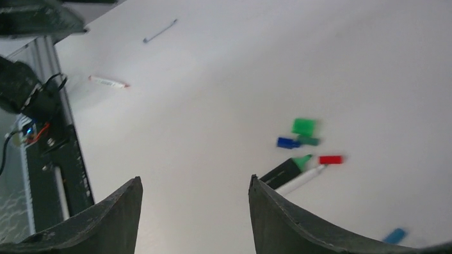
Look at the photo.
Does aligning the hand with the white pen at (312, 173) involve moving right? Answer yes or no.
Yes

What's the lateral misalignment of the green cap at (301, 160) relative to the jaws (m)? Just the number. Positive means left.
-0.151

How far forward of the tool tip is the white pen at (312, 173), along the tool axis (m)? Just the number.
0.143

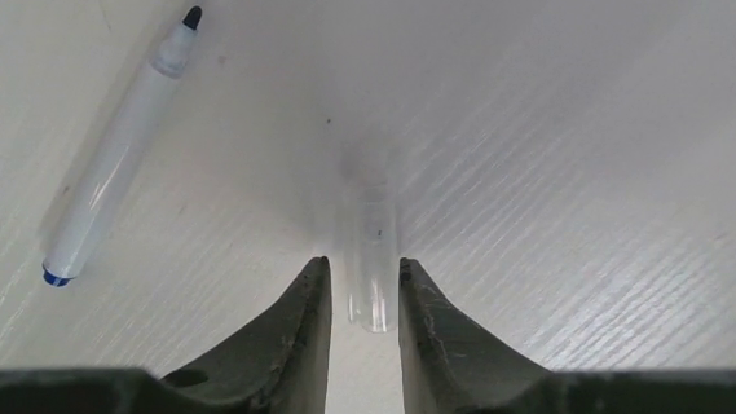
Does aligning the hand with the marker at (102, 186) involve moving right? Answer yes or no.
No

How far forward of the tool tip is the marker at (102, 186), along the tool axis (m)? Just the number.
0.018

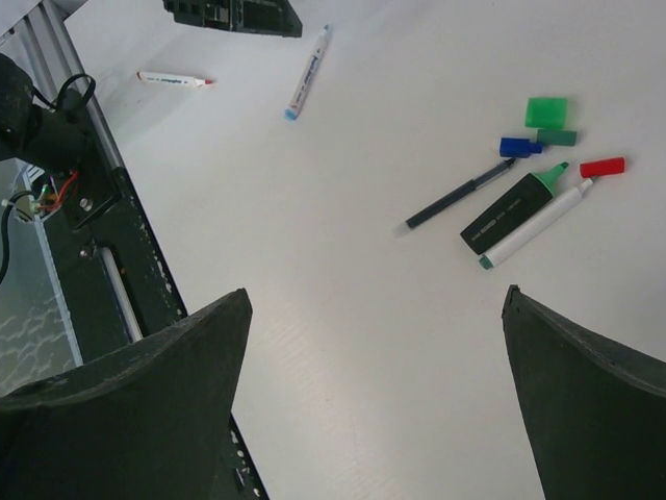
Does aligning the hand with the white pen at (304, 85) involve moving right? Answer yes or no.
No

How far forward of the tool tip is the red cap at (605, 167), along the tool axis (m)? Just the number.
0.182

